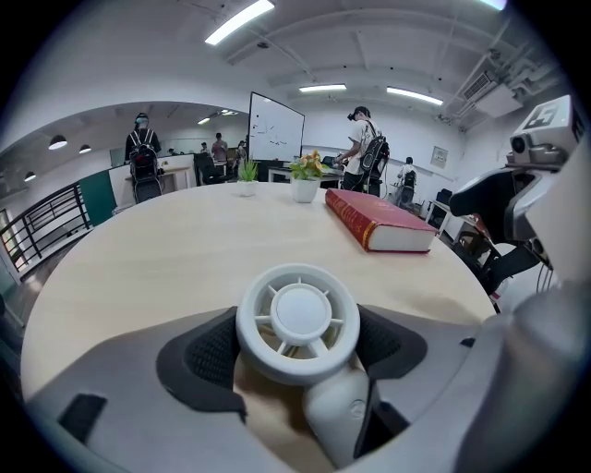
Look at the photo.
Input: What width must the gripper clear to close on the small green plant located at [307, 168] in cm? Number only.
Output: 8.6
